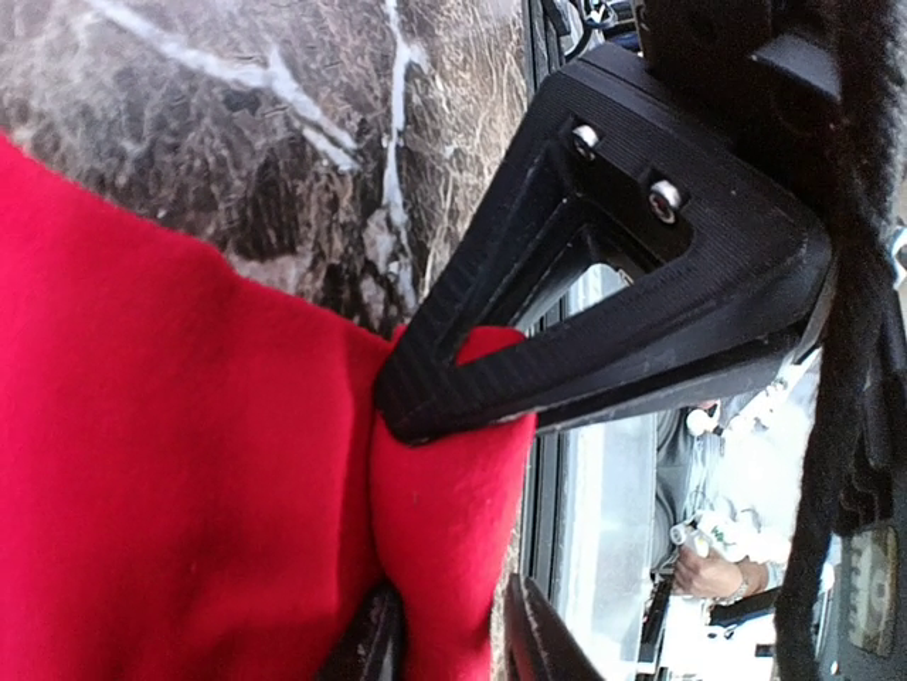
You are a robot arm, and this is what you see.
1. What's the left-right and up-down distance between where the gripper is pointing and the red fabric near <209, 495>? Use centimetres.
left: 3.3 and up: 4.2
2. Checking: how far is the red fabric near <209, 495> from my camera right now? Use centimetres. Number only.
5.8
